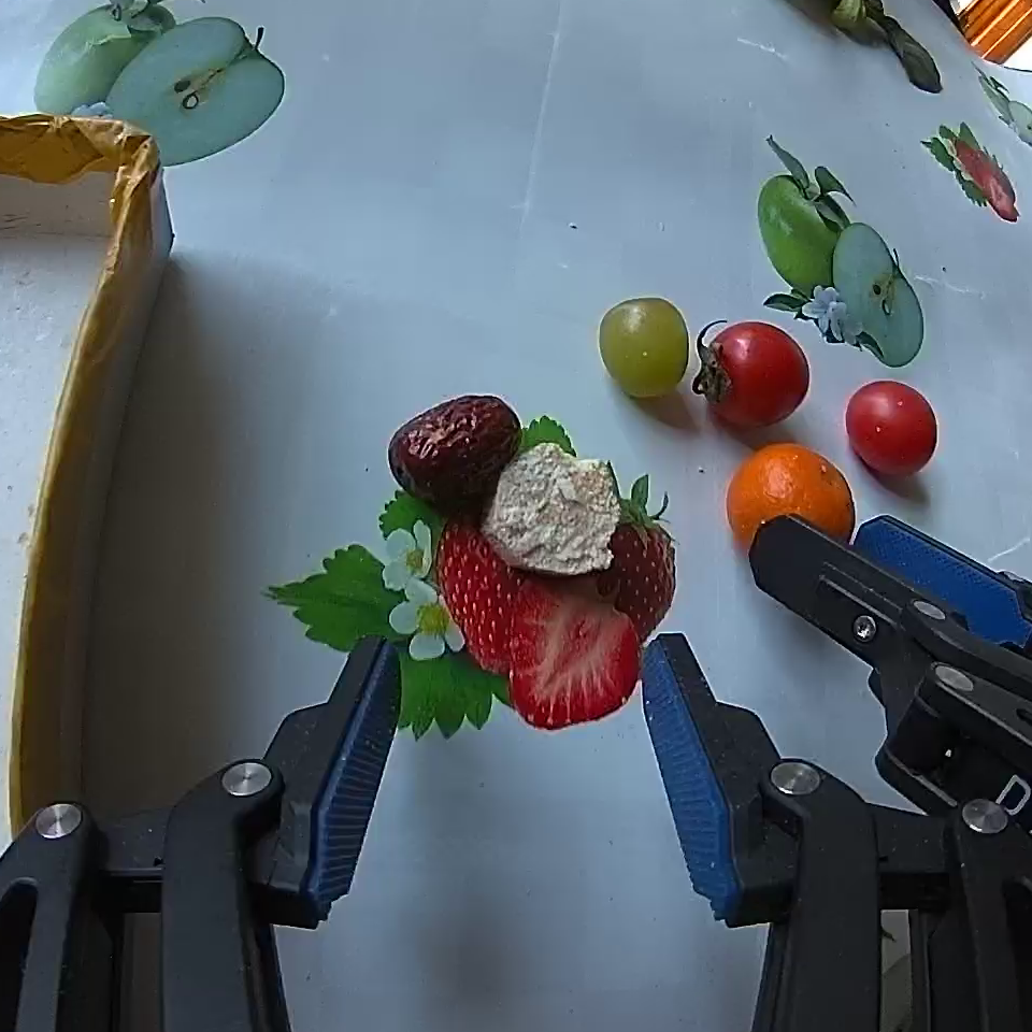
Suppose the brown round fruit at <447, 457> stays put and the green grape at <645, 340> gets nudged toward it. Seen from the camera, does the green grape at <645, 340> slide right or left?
left

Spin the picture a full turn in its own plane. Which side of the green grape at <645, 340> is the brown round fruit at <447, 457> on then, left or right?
left

